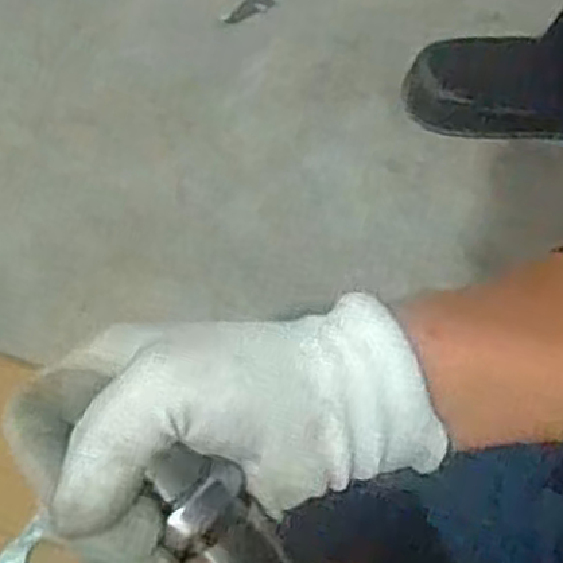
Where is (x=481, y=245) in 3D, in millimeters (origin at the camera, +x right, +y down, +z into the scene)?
(153, -28, 733)

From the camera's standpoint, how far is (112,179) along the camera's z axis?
0.75m

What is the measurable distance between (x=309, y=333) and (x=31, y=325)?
43.9cm

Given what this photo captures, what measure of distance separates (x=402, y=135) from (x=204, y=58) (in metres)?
0.18

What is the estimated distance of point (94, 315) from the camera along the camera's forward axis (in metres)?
0.70

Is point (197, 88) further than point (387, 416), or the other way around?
point (197, 88)

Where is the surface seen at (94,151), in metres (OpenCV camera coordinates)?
(-0.152, -0.106, 0.759)

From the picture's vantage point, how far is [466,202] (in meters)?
0.75

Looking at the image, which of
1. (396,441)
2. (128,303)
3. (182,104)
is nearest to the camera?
(396,441)

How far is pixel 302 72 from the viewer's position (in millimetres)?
795

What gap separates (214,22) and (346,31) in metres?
0.12

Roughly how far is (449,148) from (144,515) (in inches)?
21.80

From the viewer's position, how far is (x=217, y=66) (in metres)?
0.80

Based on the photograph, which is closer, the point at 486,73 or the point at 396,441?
the point at 396,441

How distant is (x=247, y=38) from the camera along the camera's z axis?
805mm

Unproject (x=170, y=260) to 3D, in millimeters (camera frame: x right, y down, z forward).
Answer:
(-86, -16, 722)

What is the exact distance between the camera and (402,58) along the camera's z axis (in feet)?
2.63

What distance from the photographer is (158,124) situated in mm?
773

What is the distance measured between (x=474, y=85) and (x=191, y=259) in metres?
0.26

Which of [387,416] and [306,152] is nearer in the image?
[387,416]

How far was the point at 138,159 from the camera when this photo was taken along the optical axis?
75.9 centimetres

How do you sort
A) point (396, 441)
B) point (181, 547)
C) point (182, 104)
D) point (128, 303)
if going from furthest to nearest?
point (182, 104) → point (128, 303) → point (396, 441) → point (181, 547)

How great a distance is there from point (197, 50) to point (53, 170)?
0.537 feet
